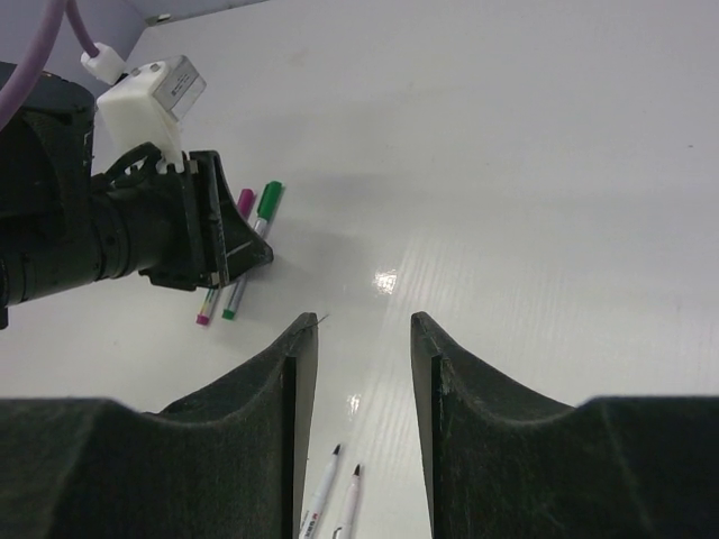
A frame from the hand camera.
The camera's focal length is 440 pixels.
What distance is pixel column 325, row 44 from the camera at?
about 50 cm

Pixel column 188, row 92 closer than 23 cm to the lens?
no

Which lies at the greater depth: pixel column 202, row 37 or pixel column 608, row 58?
pixel column 202, row 37

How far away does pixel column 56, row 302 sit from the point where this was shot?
about 52 cm

